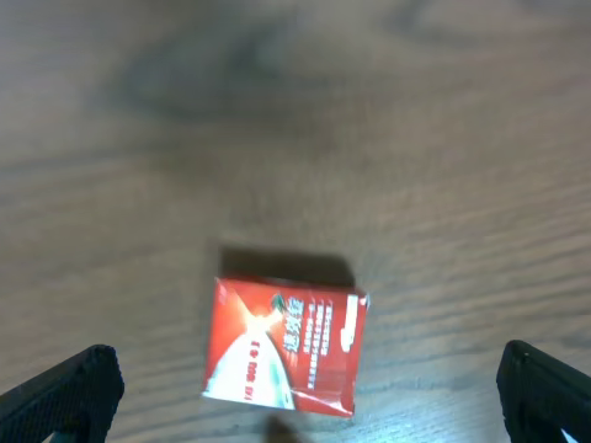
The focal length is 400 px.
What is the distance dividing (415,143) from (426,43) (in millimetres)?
70

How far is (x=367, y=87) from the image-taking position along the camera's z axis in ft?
0.881

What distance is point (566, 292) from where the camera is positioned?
0.856 ft

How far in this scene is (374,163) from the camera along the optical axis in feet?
0.869

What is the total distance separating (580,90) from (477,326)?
0.583ft

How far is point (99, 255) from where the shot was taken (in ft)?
0.847

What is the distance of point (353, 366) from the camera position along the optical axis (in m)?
0.223

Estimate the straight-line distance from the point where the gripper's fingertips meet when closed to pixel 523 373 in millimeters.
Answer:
50

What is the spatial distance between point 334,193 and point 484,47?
146 mm

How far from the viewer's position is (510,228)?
10.37 inches

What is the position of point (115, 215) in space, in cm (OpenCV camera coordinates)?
(-11.7, -0.4, 26.0)

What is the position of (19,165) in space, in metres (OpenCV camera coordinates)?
(-0.181, -0.037, 0.262)

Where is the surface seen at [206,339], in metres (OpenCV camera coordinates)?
(-0.057, 0.075, 0.256)

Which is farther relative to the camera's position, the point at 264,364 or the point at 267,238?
the point at 267,238

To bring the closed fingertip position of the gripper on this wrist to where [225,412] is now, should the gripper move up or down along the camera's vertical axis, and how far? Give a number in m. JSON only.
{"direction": "down", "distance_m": 0.087}

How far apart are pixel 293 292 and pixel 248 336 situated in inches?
1.38

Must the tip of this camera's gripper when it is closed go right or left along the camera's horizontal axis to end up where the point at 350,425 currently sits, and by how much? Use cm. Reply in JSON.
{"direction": "right", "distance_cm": 3.5}

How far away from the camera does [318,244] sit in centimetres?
26.1

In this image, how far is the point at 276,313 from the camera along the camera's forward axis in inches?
8.76

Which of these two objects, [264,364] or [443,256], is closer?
[264,364]

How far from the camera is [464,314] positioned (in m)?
0.259

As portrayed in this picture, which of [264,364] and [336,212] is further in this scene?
[336,212]

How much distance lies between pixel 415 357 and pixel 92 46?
296 mm

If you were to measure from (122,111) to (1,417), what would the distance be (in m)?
0.239

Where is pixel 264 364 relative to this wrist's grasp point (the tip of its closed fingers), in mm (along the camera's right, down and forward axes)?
(-17, 46, 126)
